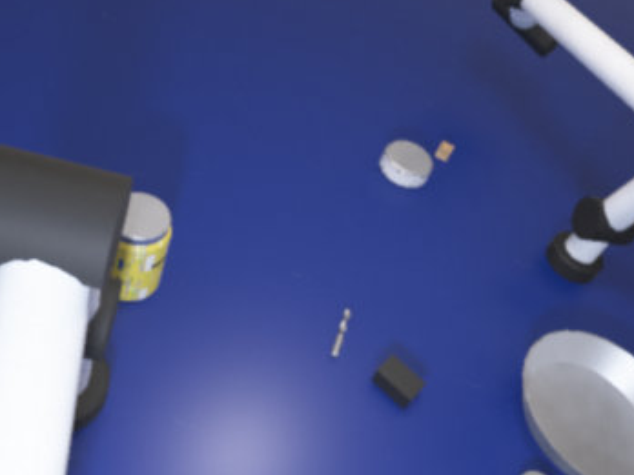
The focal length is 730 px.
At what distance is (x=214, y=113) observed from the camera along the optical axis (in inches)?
47.10

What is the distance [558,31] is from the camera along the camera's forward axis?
3.750ft

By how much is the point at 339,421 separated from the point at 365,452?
47 millimetres

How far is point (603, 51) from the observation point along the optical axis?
1073mm

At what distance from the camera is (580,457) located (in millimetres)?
958

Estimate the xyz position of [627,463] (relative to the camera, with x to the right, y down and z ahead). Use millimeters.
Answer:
(412, 299, 976)

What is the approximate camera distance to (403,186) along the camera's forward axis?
1.22 m

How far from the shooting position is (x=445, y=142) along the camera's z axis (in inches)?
51.27

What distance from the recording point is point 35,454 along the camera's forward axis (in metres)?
0.48

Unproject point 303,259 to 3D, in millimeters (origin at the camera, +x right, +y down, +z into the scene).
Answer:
(-19, 31, 1045)

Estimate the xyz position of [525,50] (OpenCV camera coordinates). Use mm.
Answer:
(486, -437, 1682)

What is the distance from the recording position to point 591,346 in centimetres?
105.9

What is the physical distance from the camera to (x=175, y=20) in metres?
1.34
